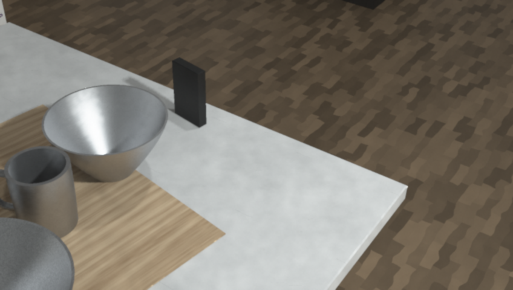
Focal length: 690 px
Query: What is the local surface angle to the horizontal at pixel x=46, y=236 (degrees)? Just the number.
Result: 51
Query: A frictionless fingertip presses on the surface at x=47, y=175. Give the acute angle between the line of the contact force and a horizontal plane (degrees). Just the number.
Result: 1
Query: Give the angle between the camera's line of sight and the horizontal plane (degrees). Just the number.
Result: 37
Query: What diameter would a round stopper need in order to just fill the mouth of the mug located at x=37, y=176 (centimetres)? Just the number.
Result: 7
